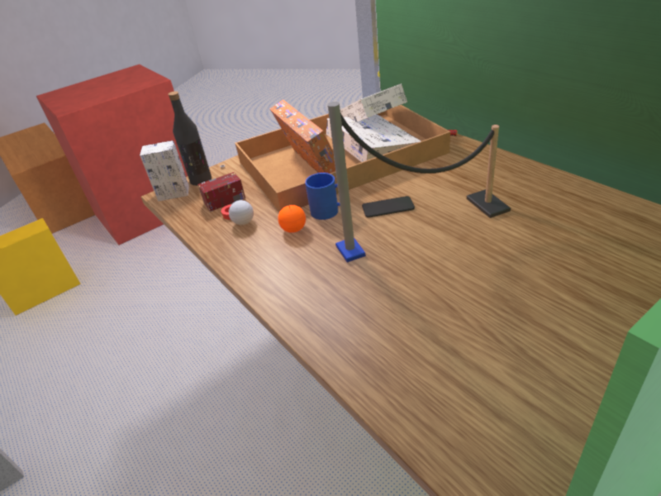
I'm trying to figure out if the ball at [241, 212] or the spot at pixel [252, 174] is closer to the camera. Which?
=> I'd say the ball at [241, 212].
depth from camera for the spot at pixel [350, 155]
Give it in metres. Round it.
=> The depth is 1.7 m.
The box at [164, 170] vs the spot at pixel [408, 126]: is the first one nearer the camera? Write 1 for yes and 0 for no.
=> 1
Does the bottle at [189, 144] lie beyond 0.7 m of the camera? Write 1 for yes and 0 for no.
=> 1
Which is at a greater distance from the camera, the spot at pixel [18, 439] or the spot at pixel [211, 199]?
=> The spot at pixel [18, 439] lies farther out.
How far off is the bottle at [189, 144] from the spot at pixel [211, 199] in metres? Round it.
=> About 0.2 m.
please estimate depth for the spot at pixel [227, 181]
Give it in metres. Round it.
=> The depth is 1.5 m.
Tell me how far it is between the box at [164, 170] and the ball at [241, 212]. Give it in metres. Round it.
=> Roughly 0.3 m.
